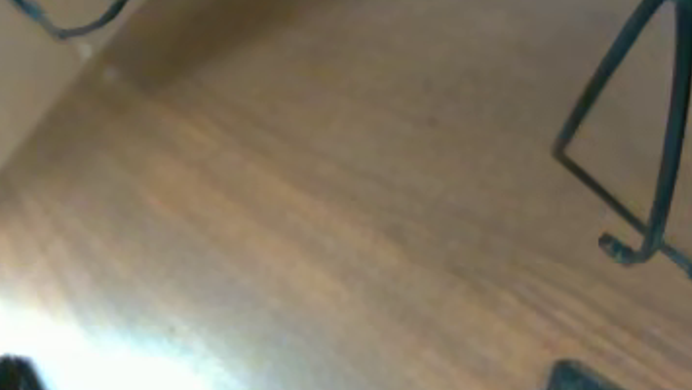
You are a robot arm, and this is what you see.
Looking at this photo, what's the depth of the point at column 86, row 373? I need it in meters. A rough figure will do.
Answer:
about 0.60 meters
Measure the straight-line distance from the point at column 562, row 51 to the point at column 190, row 92. I need it in meters. A rough figure will do.
Answer:
about 0.44 meters
Please tell me the depth of the point at column 562, row 51 as seen from the camera. I need it in meters. A rough figure will do.
Answer:
about 0.53 meters
need distance the point at column 86, row 373 to the point at column 90, row 279
I need it in meters. A rough figure will do.
Answer:
about 0.11 meters
How far back from the lens is the point at column 190, row 92? I need it in meters. A rough figure will do.
Answer:
about 0.76 meters
Do you think the point at column 457, row 65 or the point at column 90, row 279 is closer to the camera?
Answer:
the point at column 457, row 65
